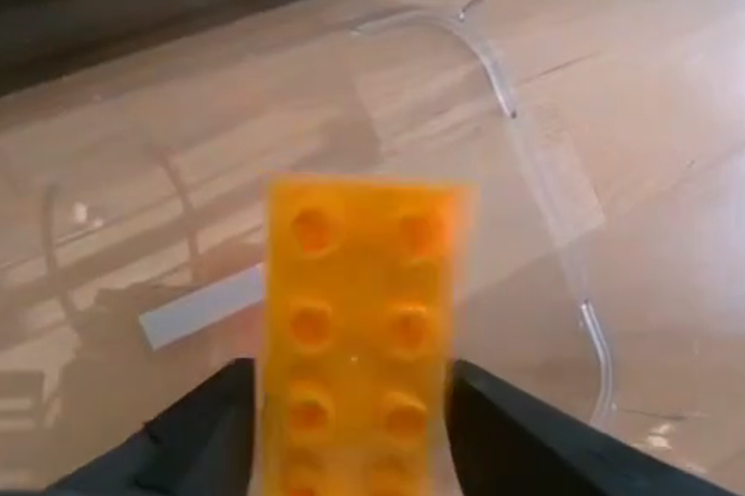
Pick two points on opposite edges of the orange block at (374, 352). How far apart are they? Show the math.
Actual size ≈ 3.2 cm
Endpoints: (265, 347), (447, 357)
Apparent size = sqrt((447 - 265)^2 + (357 - 347)^2) = 182 px
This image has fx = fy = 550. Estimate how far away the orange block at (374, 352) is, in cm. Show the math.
Distance = focal length * actual size / apparent size = 550 * 3.2 / 182 = 9.7 cm
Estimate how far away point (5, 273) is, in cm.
12.6
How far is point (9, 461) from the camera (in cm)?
12.4
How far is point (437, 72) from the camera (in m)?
0.16
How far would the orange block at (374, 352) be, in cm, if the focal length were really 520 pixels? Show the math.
Distance = focal length * actual size / apparent size = 520 * 3.2 / 182 = 9.1 cm
